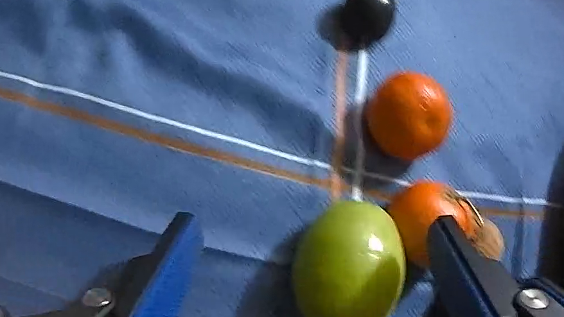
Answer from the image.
If the tiny orange near (408, 115) gets towed away from the middle of the image, which side goes last, left or right?
(A) right (B) left
B
A scanner reads this picture one horizontal line at a time, beginning with the top line. Which of the tiny orange near (408, 115) or the green apple near (348, 262) does it reach first?
(A) the tiny orange (B) the green apple
A
